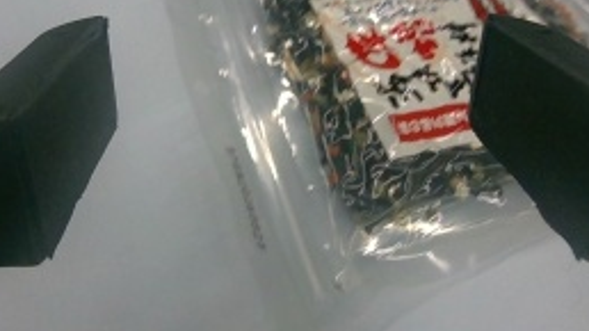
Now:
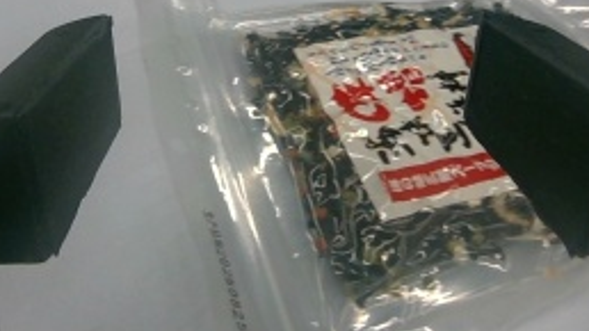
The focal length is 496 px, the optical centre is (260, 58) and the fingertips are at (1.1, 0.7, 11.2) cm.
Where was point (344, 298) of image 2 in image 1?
[353, 226]
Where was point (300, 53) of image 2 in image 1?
[315, 3]
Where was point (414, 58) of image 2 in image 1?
[425, 10]
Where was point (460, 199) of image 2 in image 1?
[463, 141]
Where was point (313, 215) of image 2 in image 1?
[327, 153]
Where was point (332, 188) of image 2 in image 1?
[344, 129]
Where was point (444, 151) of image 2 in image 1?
[450, 98]
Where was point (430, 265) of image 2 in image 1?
[433, 199]
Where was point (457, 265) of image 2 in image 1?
[458, 200]
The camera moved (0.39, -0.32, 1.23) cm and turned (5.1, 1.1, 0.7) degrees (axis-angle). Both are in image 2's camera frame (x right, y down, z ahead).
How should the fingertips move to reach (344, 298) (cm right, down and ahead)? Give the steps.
Match in image 1: (353, 226)
Lens distortion: small
Without the rotation = (353, 226) rotated by (-5.1, -1.1, -0.7) degrees = (349, 275)
Shift in y = 275 - 298 = -23 px
Pixels from centre = 275 - 58 = 217 px
Depth = (focal length * move down - pixels from centre * move ahead) / shift = (496 * (-0.32) - 217 * 1.23) / (-23) = (-158.72 - 266.91) / (-23) = -425.63 / (-23) = 18.5 cm
Right of the camera = (x - centre x) * depth / focal length = (344 - 260) * 18.5 / 496 = 3.1 cm
Down from the camera = (y - centre y) * depth / focal length = (298 - 58) * 18.5 / 496 = 9.0 cm
From the fingertips = (right, down, depth) - fingertips = (3.1, 9.0, 18.5) - (1.1, 0.7, 11.2) = (2.0, 8.3, 7.3) cm
If I closed now, would that point be between the fingertips? no
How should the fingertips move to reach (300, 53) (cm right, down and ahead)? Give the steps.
Match in image 1: (315, 3)
Lens distortion: small
Without the rotation = (315, 3) rotated by (-5.1, -1.1, -0.7) degrees = (305, 47)
Shift in y = 47 - 53 = -6 px, too small to triangulate
Depth by eye ~ 24.6 cm
Right of the camera = (x - centre x) * depth / focal length = (300 - 260) * 24.6 / 496 = 2.0 cm
Down from the camera = (y - centre y) * depth / focal length = (53 - 58) * 24.6 / 496 = -0.2 cm
From the fingertips = (right, down, depth) - fingertips = (2.0, -0.2, 24.6) - (1.1, 0.7, 11.2) = (0.9, -0.9, 13.4) cm
If I closed now, would that point be between the fingertips? no
